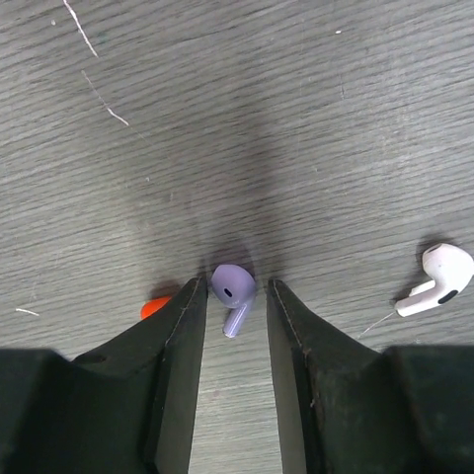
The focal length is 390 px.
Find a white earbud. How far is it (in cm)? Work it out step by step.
Position in the image: (449, 267)
Edge pixels: (395, 305), (467, 254)
Span in the image = √((467 − 395)² + (305 − 254)²) = 88 px
Physical span ≈ 3.1 cm
Depth = focal length × physical span ÷ span in the image = 390 × 3.1 ÷ 88 = 13.7 cm
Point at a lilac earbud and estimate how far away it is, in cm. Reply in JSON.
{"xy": [232, 281], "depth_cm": 14.3}
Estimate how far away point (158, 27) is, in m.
0.11
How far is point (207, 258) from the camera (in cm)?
14.6
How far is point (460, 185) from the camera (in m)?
0.13
